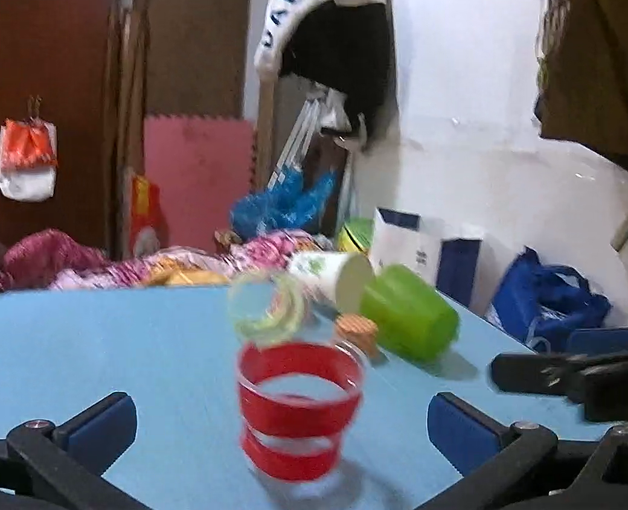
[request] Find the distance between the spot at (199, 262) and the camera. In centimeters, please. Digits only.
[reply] 132.8
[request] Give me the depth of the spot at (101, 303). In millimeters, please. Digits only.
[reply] 458
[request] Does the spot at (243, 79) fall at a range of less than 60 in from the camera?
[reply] No.
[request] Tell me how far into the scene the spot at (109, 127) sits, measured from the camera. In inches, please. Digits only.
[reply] 93.6
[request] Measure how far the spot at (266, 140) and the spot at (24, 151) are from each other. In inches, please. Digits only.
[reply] 62.6
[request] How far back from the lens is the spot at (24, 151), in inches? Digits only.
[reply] 80.8
